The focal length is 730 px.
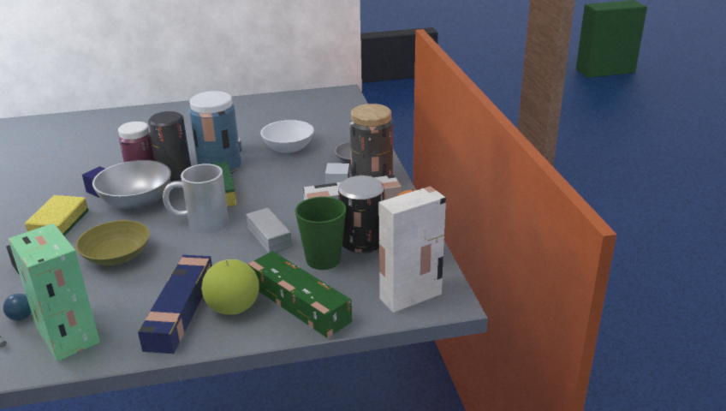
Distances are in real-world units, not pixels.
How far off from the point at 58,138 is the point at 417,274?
37.99 inches

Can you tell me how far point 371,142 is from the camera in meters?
1.31

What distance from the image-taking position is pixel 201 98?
4.567 ft

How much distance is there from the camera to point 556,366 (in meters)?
1.22

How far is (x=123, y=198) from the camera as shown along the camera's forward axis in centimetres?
127.3

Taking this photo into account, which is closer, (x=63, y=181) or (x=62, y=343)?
(x=62, y=343)

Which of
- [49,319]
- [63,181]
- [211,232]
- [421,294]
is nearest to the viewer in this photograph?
[49,319]

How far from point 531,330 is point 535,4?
5.012 feet

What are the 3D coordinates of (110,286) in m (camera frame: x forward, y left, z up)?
(1.130, 0.394, -0.126)

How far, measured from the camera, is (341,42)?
1.78 metres

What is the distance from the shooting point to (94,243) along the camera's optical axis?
47.73 inches

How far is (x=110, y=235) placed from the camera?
123.1 cm

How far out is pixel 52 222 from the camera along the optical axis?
1243 mm

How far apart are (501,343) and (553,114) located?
4.084 ft

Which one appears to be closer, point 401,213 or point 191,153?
point 401,213

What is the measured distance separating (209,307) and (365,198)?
290mm

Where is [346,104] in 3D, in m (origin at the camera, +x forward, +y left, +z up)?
(1.733, 0.040, 0.240)

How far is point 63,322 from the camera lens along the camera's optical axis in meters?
0.97

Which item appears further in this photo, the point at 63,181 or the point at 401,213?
the point at 63,181

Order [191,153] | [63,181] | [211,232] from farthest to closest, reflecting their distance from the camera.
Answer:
[191,153], [63,181], [211,232]

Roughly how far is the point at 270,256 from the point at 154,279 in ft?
0.63

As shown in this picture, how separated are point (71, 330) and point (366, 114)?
2.024 feet

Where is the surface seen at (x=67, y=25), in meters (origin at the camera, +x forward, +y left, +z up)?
(1.631, 0.665, 0.405)
